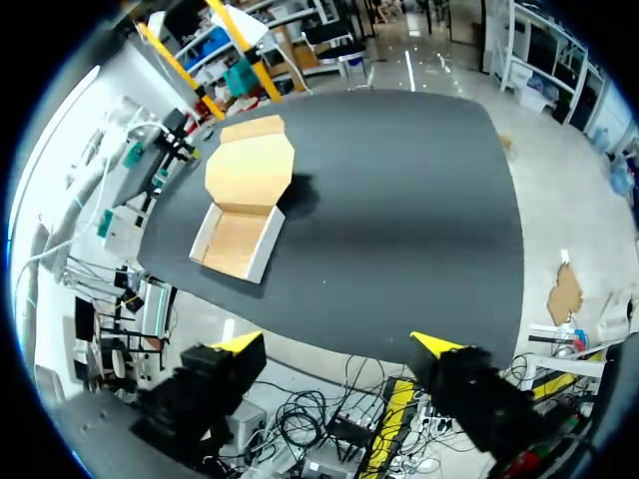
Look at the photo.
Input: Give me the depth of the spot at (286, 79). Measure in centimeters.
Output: Close to 196.1 centimeters.
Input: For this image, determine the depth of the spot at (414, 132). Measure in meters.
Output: Maybe 0.400 meters.
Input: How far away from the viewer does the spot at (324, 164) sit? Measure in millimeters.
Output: The camera is 426 millimeters from the spot at (324, 164).
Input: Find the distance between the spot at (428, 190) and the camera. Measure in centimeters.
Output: Approximately 34.6 centimeters.
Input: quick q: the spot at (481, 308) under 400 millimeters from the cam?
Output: yes
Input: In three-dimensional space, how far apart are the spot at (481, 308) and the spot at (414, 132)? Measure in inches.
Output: About 15.7 inches, straight-line.
